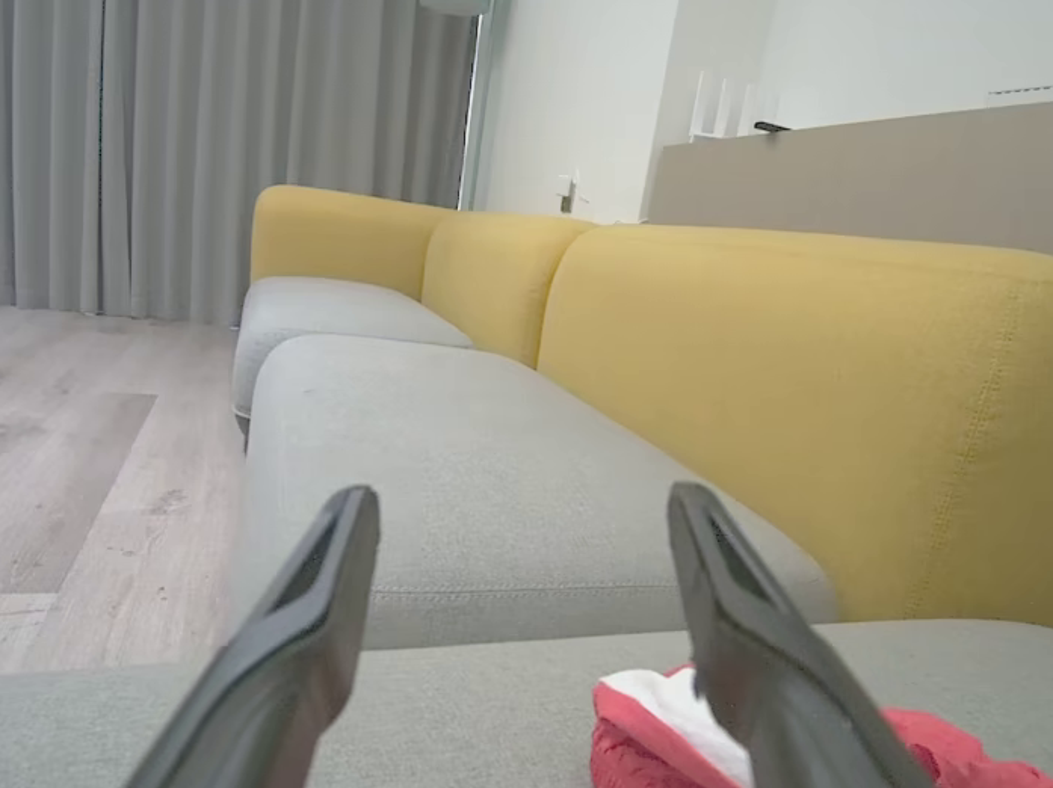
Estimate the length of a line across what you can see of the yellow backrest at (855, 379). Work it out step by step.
Real size ≈ 41.6 cm
Edge pixels: (838, 594), (867, 239)
Size in the image = √((867 - 838)² + (594 - 239)²) = 356 px
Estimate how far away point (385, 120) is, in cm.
331.9
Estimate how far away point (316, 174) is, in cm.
327.8
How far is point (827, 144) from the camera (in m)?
1.302
